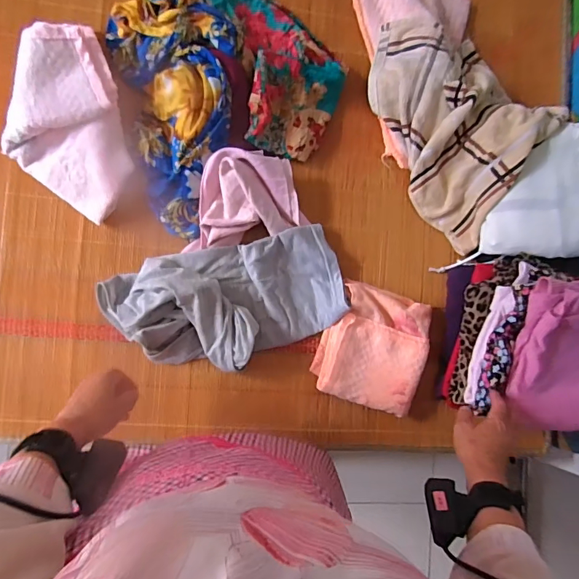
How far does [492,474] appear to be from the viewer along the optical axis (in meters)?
0.502

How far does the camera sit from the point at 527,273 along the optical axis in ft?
2.174

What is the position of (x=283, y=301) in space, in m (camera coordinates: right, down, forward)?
(-0.010, 0.020, 0.699)

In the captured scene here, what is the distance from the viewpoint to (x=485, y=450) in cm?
52.9

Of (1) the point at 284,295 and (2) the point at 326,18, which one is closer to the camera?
(1) the point at 284,295

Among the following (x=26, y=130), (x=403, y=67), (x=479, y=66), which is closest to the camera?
(x=26, y=130)

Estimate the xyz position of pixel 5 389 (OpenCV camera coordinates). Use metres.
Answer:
(-0.430, 0.152, 0.633)

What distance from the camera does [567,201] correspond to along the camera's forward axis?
0.689 m

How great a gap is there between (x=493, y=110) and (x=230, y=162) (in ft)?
1.429

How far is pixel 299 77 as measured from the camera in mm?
709

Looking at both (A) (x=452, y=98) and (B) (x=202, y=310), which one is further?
(A) (x=452, y=98)

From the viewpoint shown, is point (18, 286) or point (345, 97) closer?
point (18, 286)

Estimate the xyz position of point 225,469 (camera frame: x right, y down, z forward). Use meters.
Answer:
(-0.063, 0.176, 0.410)

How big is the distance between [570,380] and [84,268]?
766mm

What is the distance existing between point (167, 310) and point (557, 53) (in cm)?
84.0

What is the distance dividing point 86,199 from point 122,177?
0.211ft

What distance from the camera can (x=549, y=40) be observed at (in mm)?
838

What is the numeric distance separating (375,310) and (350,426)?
202 millimetres

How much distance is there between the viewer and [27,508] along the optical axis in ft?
1.088

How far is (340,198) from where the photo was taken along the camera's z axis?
0.745 m

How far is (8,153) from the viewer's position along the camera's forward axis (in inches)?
25.51

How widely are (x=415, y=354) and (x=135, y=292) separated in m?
0.455

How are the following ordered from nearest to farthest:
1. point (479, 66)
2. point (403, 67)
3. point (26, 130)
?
1. point (26, 130)
2. point (403, 67)
3. point (479, 66)
